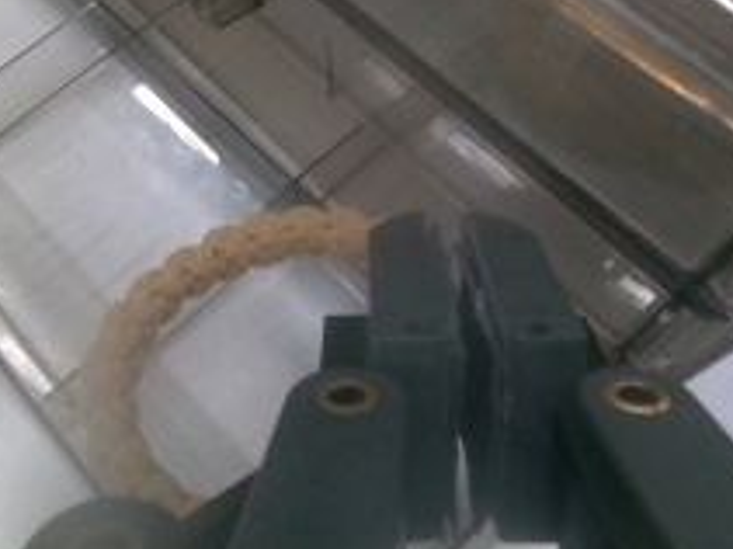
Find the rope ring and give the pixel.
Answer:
(165, 300)

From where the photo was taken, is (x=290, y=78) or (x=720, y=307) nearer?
(x=720, y=307)

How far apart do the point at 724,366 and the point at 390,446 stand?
0.415 ft

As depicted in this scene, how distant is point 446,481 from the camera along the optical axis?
7.5 centimetres

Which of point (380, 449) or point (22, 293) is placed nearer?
point (380, 449)

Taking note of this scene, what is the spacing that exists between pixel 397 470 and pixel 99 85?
0.165 m

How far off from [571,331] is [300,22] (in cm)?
8.6

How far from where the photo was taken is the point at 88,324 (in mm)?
171

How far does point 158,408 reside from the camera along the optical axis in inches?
6.43

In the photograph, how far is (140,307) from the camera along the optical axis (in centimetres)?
9.9

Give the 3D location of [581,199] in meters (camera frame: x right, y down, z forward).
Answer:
(0.029, -0.010, 0.102)

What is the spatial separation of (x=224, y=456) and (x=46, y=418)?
0.038m

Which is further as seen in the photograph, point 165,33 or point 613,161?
point 165,33

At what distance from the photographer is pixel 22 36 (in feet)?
0.658

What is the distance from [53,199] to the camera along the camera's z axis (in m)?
0.182

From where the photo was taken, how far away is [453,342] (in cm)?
7.5

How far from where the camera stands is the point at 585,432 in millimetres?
66

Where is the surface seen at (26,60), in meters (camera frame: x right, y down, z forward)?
(-0.090, -0.057, 0.198)
